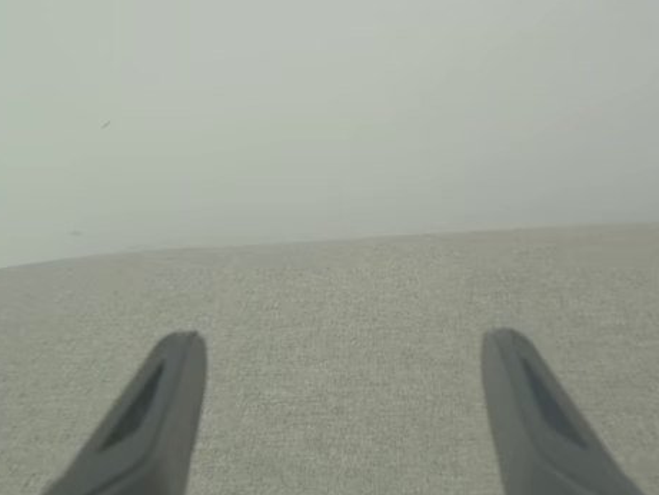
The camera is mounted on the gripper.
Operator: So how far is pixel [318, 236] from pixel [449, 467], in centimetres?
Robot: Approx. 46.4 cm
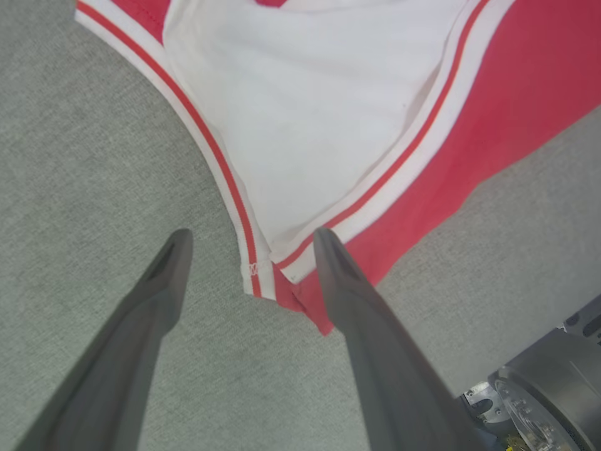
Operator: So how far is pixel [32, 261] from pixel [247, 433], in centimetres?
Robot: Approx. 15.4 cm
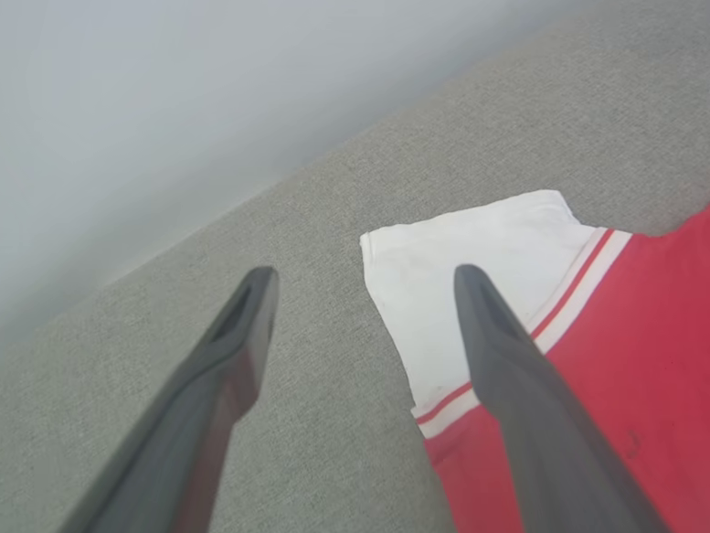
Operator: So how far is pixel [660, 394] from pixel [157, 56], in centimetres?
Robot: Approx. 46.0 cm
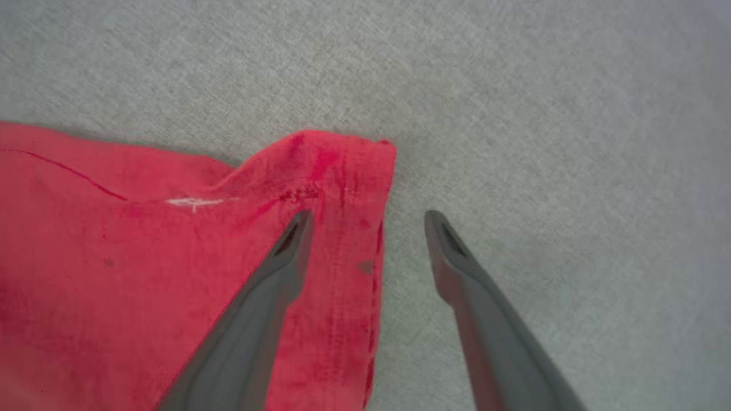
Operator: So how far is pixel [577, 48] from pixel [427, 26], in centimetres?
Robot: Approx. 7.6 cm
